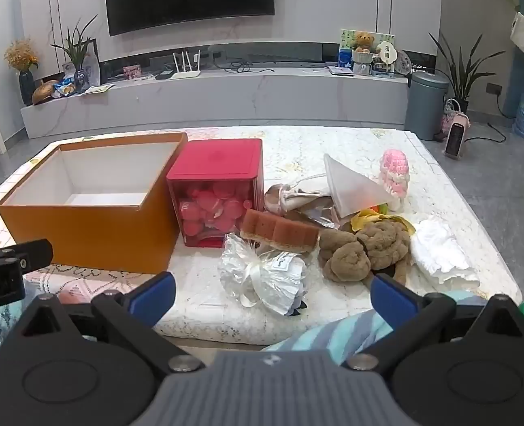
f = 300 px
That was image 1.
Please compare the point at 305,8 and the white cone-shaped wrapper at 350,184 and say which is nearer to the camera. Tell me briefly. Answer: The white cone-shaped wrapper at 350,184 is closest.
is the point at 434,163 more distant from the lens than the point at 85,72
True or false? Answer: false
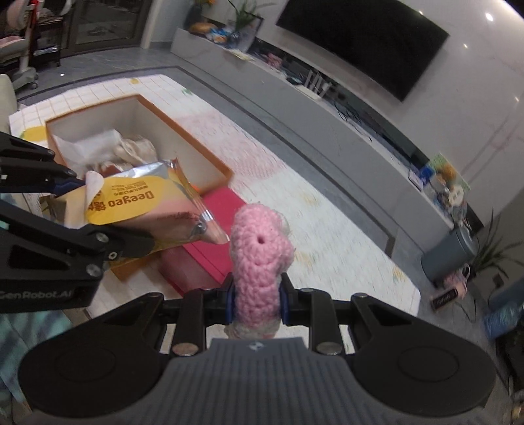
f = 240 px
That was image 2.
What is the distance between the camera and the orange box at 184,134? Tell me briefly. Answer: Around 16.0 inches.
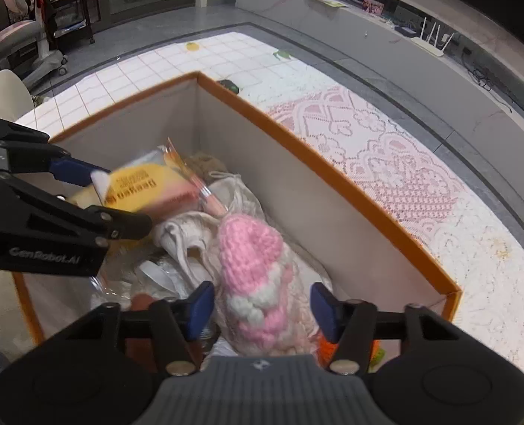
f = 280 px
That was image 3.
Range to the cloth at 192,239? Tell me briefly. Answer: I'd say 7.5 inches.
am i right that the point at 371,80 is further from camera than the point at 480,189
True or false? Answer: true
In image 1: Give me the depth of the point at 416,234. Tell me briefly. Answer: About 15.1 inches from the camera.
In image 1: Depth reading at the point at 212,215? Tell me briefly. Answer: Approximately 16.4 inches.
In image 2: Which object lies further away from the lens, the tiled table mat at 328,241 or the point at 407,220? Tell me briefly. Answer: The point at 407,220, by depth.
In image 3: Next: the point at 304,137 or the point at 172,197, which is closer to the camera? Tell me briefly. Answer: The closer one is the point at 172,197.
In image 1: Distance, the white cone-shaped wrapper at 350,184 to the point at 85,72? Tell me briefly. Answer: Around 94.9 inches.
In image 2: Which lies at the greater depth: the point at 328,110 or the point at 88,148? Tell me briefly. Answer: It would be the point at 328,110.
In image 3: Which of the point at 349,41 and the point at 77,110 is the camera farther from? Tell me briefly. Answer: The point at 349,41 is deeper.
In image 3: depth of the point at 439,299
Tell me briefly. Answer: That's 6.2 inches.
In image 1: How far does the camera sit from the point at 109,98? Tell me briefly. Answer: I'd estimate 74.9 inches.
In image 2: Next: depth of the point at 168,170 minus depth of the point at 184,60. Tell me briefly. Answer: Something like -74.7 inches.
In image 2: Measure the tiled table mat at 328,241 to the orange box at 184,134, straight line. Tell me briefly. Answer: Straight line: 15.2 inches.
